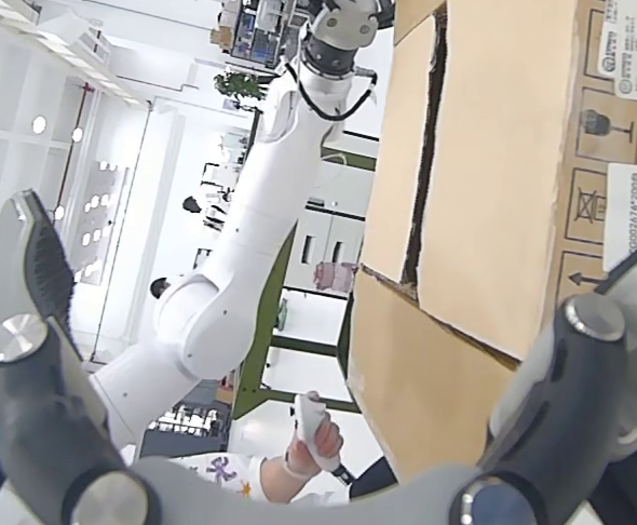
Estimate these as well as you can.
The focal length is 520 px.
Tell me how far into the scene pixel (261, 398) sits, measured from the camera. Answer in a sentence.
Along the camera's viewing axis, pixel (261, 398) is 1363 millimetres out.

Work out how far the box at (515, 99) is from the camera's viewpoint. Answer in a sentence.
The range from the camera to the box at (515, 99) is 261 millimetres.

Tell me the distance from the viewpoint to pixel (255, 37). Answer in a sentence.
Relative to the camera, pixel (255, 37) sits at a depth of 6112 millimetres.

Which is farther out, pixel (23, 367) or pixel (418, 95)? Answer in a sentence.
Ranking pixel (23, 367) and pixel (418, 95) by depth, the farther comes out as pixel (418, 95).

